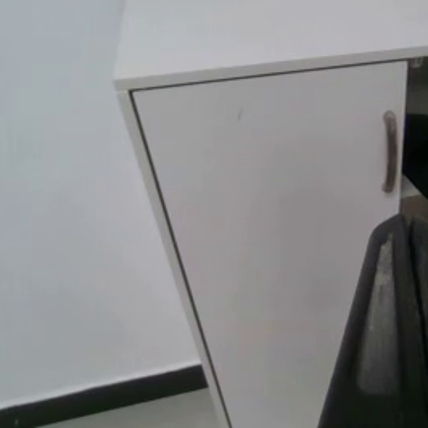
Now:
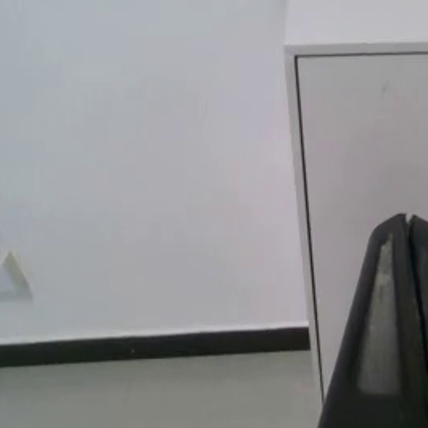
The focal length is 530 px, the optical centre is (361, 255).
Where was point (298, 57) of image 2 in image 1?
[133, 91]
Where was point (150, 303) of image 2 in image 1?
[28, 366]
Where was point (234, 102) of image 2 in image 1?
[88, 136]
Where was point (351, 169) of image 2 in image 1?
[217, 204]
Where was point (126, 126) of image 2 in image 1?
out of view
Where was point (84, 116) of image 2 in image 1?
out of view
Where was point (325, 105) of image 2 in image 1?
[174, 139]
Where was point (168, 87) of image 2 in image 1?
[5, 128]
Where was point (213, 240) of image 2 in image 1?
[91, 288]
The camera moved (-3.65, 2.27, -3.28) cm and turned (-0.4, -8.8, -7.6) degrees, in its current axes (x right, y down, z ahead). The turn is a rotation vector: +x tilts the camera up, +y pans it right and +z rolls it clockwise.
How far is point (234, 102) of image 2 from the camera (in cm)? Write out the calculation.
In image 1: (88, 136)
Lens distortion: small
Corrected for the turn = (88, 136) rotated by (0.4, 8.8, 7.6) degrees = (200, 112)
Parallax in x = 200 - 234 = -34 px
Pixels from centre = 200 - 361 = -161 px
Depth = (focal length * move right - pixels from centre * move ahead) / parallax = (530 * (-3.65) - (-161) * (-3.28)) / (-34) = (-1934.5 - 528.08) / (-34) = -2462.58 / (-34) = 72.4 cm
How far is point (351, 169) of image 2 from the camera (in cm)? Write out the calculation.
In image 1: (217, 204)
Lens distortion: small
Corrected for the turn = (217, 204) rotated by (0.4, 8.8, 7.6) degrees = (309, 189)
Parallax in x = 309 - 351 = -42 px
Pixels from centre = 309 - 361 = -52 px
Depth = (focal length * move right - pixels from centre * move ahead) / parallax = (530 * (-3.65) - (-52) * (-3.28)) / (-42) = (-1934.5 - 170.56) / (-42) = -2105.06 / (-42) = 50.1 cm
